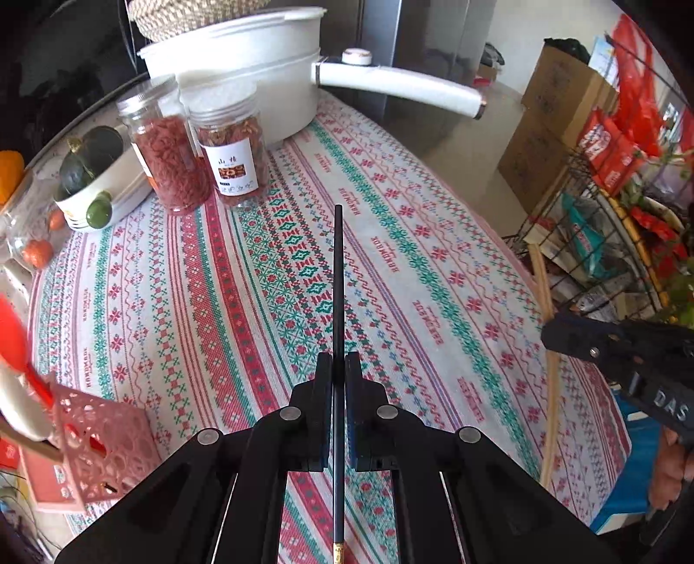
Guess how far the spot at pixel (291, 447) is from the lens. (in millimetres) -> 69mm.
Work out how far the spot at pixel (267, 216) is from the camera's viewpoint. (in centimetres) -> 24.7cm.
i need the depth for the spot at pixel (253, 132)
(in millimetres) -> 188mm.
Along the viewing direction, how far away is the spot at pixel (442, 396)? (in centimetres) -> 17.6cm.
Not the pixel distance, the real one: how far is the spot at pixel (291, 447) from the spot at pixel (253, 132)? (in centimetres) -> 22.5cm.
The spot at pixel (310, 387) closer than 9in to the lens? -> Yes.
